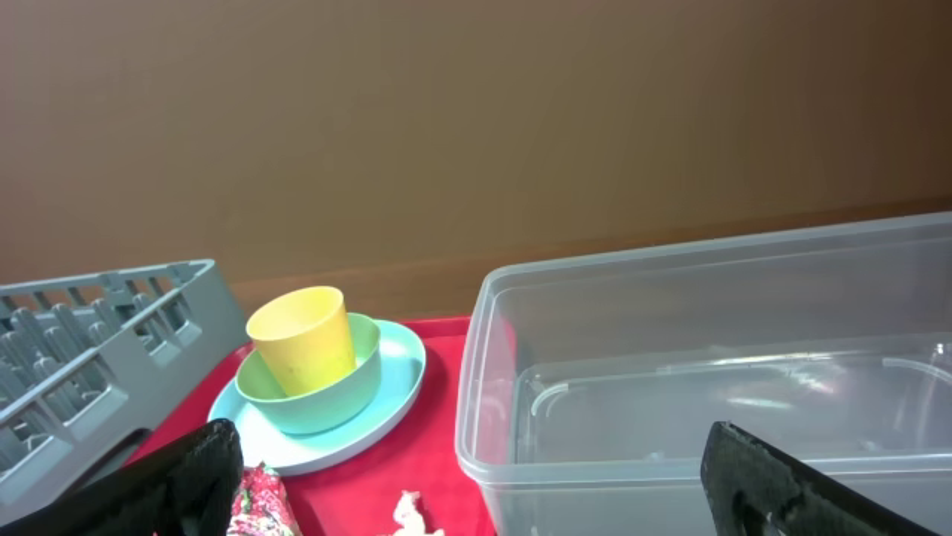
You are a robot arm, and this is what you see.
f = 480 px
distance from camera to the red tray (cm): 32
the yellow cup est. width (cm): 6
